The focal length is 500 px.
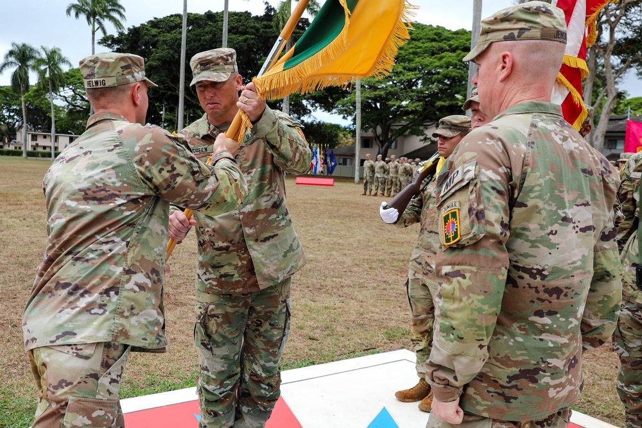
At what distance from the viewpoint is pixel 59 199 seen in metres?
2.12

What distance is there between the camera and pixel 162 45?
113ft

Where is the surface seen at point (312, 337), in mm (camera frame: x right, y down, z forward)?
(-90, 1280, 5152)

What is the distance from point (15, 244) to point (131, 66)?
7988mm

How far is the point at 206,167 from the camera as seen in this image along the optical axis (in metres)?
2.29

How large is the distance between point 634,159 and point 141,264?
337cm

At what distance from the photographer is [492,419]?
1757 millimetres

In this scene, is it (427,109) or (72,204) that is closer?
(72,204)

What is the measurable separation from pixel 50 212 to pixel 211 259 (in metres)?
1.05

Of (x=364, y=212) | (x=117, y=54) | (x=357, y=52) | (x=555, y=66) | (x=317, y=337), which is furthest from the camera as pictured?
(x=364, y=212)

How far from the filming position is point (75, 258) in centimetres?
205

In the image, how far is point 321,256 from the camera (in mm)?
9203

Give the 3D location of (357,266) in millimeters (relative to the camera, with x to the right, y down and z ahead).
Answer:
(628, 911, 8633)

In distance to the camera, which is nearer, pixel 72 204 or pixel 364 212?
pixel 72 204

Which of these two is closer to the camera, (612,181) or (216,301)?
(612,181)

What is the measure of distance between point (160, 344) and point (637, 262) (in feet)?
10.1

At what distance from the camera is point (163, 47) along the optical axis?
34.4 m

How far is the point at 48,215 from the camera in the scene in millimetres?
2176

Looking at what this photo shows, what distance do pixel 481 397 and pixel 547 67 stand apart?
1196 millimetres

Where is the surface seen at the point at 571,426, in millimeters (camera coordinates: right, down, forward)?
(1710, 1453, 3410)

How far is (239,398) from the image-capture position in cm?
319

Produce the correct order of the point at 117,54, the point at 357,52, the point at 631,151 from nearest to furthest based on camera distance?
the point at 117,54 → the point at 357,52 → the point at 631,151

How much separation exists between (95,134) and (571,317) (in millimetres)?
2064
